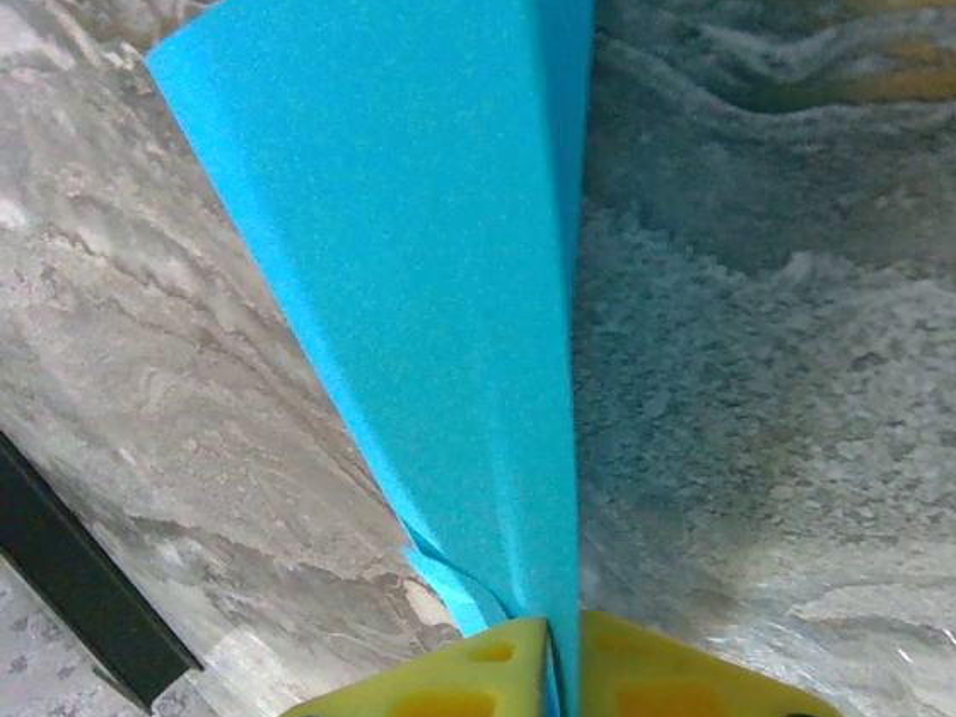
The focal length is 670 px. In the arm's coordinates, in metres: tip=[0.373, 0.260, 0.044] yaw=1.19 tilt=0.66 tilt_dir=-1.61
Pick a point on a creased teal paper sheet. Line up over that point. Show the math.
Creased teal paper sheet: pixel (384, 132)
Going straight down, the gripper lands at: (648, 528)
Error right in the picture ≈ -0.042 m
Error up in the picture ≈ 0.059 m
Picture right, in the arm's axes = (cos(yaw), sin(yaw)) = (cos(1.19), sin(1.19)) = (0.372, 0.928)
Picture up, in the arm's axes = (-sin(yaw), cos(yaw)) = (-0.928, 0.372)
Move = error right × picture right + error up × picture up = -0.042 × (0.372, 0.928) + 0.059 × (-0.928, 0.372) = (-0.070, -0.017) m
Target = tip + move = (0.373, 0.260) + (-0.070, -0.017) = (0.303, 0.243) m
Length of the move = √((-0.070)² + (-0.017)²) = 0.072 m
Lined up before the move (within 0.02 m)? 0.072 ≥ 0.02, so no
